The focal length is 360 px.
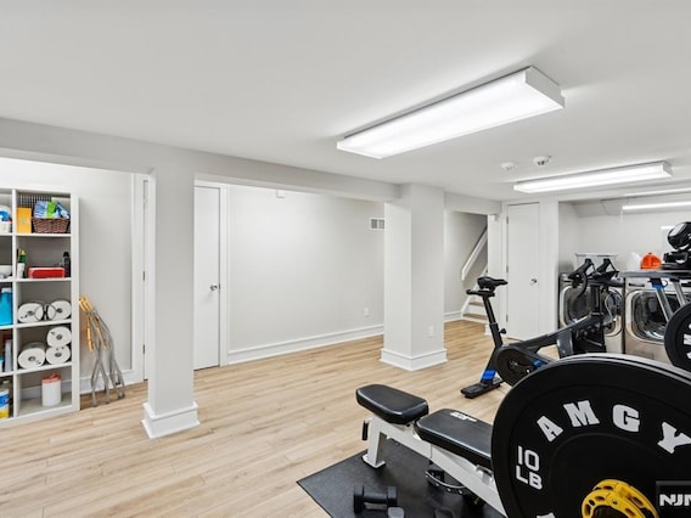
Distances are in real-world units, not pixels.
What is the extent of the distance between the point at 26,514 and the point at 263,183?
2681 millimetres

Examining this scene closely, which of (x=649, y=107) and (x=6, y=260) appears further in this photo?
(x=6, y=260)

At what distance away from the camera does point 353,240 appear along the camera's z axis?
565 centimetres

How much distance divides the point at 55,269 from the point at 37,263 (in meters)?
0.39

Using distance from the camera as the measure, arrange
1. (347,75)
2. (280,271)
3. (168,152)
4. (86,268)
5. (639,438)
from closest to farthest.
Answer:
(639,438) → (347,75) → (168,152) → (86,268) → (280,271)

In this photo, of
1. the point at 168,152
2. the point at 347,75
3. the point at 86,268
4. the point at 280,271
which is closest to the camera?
the point at 347,75

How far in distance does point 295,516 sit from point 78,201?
10.6 feet

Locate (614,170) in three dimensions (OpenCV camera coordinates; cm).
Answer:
(261, -85, 346)

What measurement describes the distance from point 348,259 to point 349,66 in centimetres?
413

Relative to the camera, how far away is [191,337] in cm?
286

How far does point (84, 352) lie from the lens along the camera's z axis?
349 cm

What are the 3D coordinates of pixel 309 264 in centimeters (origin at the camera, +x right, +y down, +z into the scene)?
(-52, 8, 518)

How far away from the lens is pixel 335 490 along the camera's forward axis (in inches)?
83.3

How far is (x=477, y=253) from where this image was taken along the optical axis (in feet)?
24.1

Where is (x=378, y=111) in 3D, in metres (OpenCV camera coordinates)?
(0.19, -0.85, 2.06)

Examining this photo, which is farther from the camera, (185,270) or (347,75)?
(185,270)

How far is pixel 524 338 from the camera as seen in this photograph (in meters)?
5.58

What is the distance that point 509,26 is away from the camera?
1.26 metres

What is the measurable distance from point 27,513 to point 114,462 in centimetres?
49

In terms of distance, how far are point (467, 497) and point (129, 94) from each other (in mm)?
2868

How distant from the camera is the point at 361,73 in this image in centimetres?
162

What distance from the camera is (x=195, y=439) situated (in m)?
2.66

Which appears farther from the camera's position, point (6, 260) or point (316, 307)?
point (316, 307)
